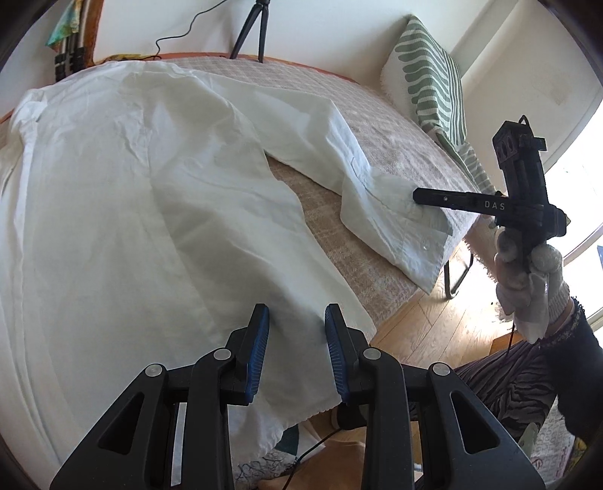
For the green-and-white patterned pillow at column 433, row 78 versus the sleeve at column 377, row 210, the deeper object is the green-and-white patterned pillow.
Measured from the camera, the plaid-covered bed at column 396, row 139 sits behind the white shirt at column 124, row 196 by 26.9 centimetres.
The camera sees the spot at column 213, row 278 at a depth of 12.7 centimetres.
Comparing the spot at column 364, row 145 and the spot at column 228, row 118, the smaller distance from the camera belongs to the spot at column 228, row 118.
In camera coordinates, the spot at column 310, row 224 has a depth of 18.4 centimetres.
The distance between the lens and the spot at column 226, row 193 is 14.9 centimetres.
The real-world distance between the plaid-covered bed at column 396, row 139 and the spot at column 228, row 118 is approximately 35.0 centimetres.
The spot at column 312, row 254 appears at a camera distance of 16.4 centimetres.
